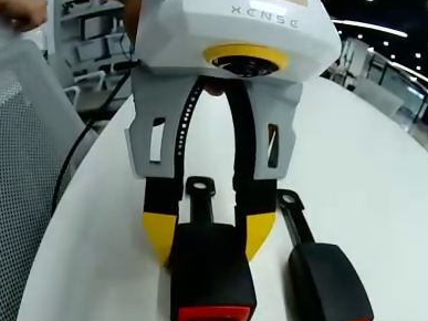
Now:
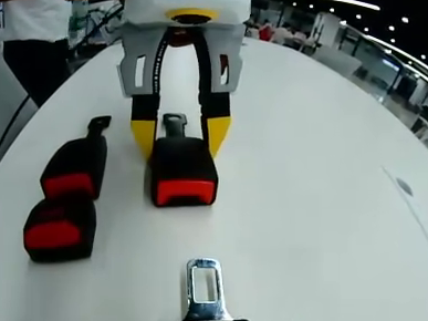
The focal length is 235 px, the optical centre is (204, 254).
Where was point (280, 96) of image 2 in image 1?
[363, 164]
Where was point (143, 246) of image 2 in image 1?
out of view
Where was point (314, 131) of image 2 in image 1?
[400, 213]
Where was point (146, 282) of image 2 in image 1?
out of view
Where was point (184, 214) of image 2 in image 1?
out of view
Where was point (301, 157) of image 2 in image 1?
[400, 255]
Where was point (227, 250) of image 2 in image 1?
out of view
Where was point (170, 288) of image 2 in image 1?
out of view
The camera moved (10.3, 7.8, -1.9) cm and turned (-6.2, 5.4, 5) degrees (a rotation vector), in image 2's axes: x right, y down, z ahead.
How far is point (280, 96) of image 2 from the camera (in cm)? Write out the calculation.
Same point in image 1: (363, 164)
Lens distortion: too large to triangulate
Estimated depth ~ 37.3 cm
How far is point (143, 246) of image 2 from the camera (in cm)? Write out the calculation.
Same point in image 1: out of view, so can't triangulate
Estimated depth ~ 17.1 cm
